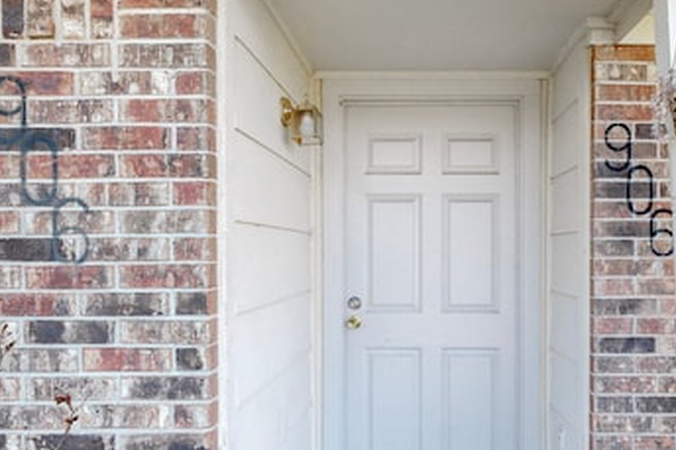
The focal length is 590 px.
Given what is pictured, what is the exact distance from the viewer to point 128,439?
174cm

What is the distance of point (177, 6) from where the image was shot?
1758 millimetres

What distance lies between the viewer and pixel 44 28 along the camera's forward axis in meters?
1.83

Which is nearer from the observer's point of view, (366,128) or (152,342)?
(152,342)

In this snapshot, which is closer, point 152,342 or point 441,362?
point 152,342

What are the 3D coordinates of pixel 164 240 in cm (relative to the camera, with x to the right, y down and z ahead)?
(-48, 5, 174)

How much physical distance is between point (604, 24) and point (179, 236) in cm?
168

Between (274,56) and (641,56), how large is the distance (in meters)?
1.40

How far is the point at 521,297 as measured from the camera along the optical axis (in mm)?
2807

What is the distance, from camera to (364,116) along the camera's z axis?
2.99m

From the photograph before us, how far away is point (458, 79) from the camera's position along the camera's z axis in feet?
9.35

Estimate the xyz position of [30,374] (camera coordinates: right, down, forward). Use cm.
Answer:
(-86, 43, 179)

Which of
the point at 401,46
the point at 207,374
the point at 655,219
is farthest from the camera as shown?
the point at 401,46

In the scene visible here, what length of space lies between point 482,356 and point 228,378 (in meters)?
1.53

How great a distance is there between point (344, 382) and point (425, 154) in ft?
4.02

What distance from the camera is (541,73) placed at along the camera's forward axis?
2.75 metres

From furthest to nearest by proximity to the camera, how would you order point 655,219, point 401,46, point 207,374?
point 401,46 > point 655,219 > point 207,374

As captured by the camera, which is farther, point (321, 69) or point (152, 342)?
point (321, 69)

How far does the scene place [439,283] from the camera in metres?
2.92

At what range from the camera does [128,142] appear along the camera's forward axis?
1.78 m

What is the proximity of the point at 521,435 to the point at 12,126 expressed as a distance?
95.8 inches

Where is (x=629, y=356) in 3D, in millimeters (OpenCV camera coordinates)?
(1100, 495, 2056)

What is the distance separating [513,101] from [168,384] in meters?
2.04
